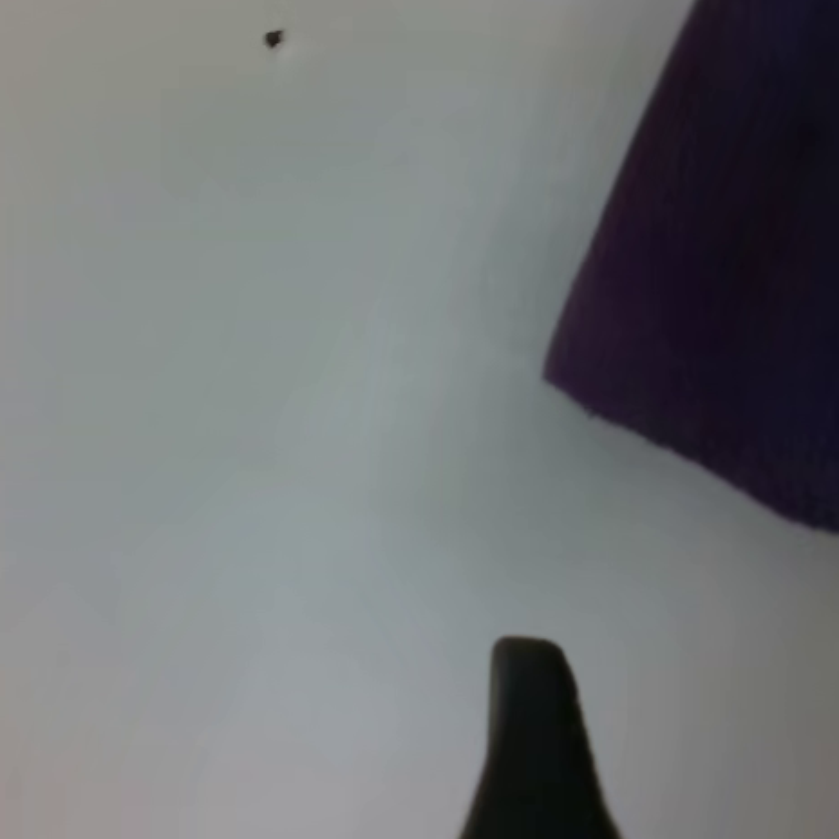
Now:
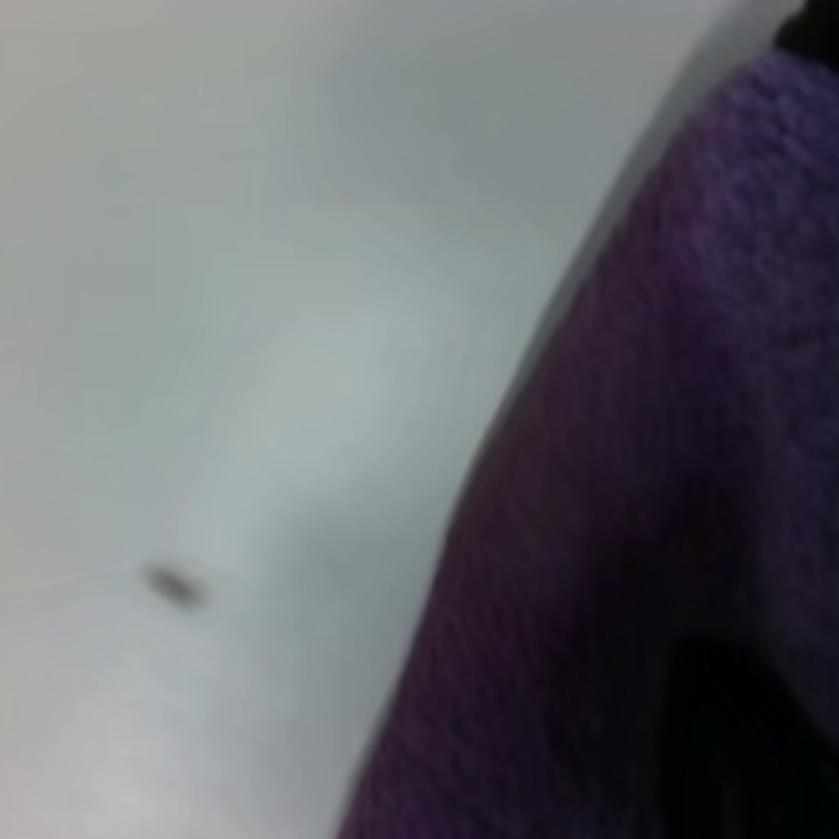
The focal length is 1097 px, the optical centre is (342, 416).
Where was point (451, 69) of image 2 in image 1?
out of view
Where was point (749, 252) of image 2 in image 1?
out of view
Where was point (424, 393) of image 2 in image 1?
out of view
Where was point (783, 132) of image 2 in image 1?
out of view
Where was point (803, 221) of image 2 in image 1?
out of view
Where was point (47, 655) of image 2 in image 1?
[177, 140]
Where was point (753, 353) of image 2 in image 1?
out of view
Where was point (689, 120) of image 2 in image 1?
out of view
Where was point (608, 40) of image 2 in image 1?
out of view
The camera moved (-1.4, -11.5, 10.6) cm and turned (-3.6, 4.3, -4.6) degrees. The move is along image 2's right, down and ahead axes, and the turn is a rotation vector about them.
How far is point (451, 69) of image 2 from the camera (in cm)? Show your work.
Same point in image 1: out of view, so can't triangulate
Depth ≈ 12.4 cm
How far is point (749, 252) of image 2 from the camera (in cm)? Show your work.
Same point in image 1: out of view, so can't triangulate
Depth ≈ 12.0 cm
